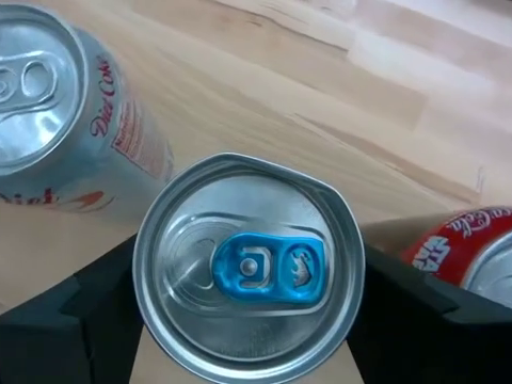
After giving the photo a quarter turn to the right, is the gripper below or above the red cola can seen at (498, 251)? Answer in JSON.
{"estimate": "above"}

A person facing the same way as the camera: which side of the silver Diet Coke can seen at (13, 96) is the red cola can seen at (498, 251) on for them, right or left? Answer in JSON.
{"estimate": "right"}

